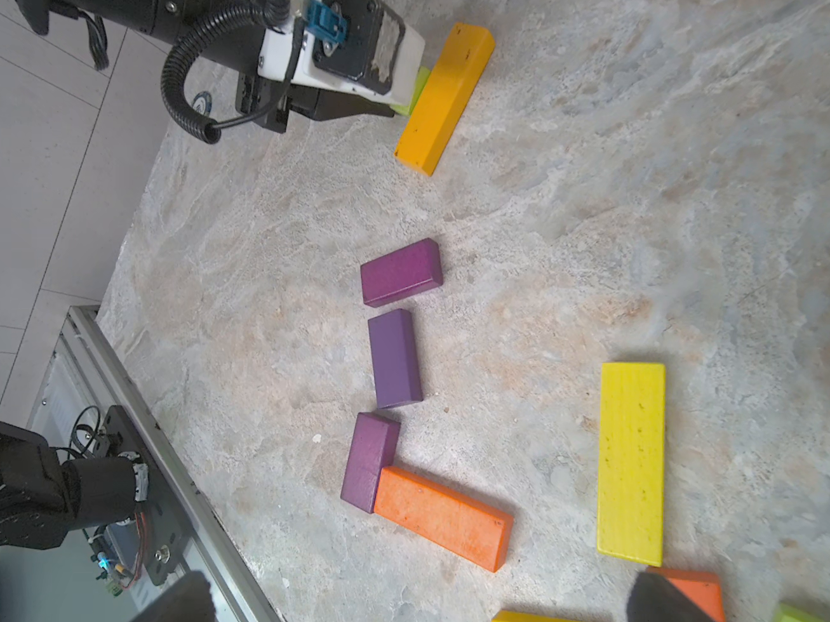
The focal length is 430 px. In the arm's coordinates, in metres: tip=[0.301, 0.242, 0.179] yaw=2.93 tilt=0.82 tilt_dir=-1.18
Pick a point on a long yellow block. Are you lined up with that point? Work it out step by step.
Long yellow block: at (630, 399)
Where the gripper would land, going straight down: (580, 498)
Error right in the picture ≈ 0.031 m
Error up in the picture ≈ 0.050 m
Picture right, in the arm's axes = (cos(yaw), sin(yaw)) = (cos(2.93), sin(2.93)) = (-0.978, 0.210)
Picture up, in the arm's axes = (-sin(yaw), cos(yaw)) = (-0.210, -0.978)
Move = error right × picture right + error up × picture up = 0.031 × (-0.978, 0.210) + 0.050 × (-0.210, -0.978) = (-0.041, -0.042) m
Goal = tip + move = (0.301, 0.242) + (-0.041, -0.042) = (0.260, 0.200) m
Length of the move = √((-0.041)² + (-0.042)²) = 0.059 m
Lined up (within 0.02 m)? 0.059 ≥ 0.02, so no
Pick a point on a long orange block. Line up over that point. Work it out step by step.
Long orange block: at (444, 516)
Where the gripper would land, going straight down: (580, 498)
Error right in the picture ≈ -0.078 m
Error up in the picture ≈ -0.014 m
Picture right, in the arm's axes = (cos(yaw), sin(yaw)) = (cos(2.93), sin(2.93)) = (-0.978, 0.210)
Picture up, in the arm's axes = (-sin(yaw), cos(yaw)) = (-0.210, -0.978)
Move = error right × picture right + error up × picture up = -0.078 × (-0.978, 0.210) + (-0.014) × (-0.210, -0.978) = (0.079, -0.003) m
Goal = tip + move = (0.301, 0.242) + (0.079, -0.003) = (0.380, 0.239) m
Length of the move = √(0.079² + (-0.003)²) = 0.079 m
Lined up to begin with (within 0.02 m)? 0.079 ≥ 0.02, so no
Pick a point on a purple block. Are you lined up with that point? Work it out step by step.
Purple block: at (406, 272)
Where the gripper would land, going straight down: (580, 498)
Error right in the picture ≈ -0.106 m
Error up in the picture ≈ 0.136 m
Picture right, in the arm's axes = (cos(yaw), sin(yaw)) = (cos(2.93), sin(2.93)) = (-0.978, 0.210)
Picture up, in the arm's axes = (-sin(yaw), cos(yaw)) = (-0.210, -0.978)
Move = error right × picture right + error up × picture up = -0.106 × (-0.978, 0.210) + 0.136 × (-0.210, -0.978) = (0.075, -0.155) m
Goal = tip + move = (0.301, 0.242) + (0.075, -0.155) = (0.376, 0.087) m
Length of the move = √(0.075² + (-0.155)²) = 0.172 m
Lined up (within 0.02 m)? 0.172 ≥ 0.02, so no
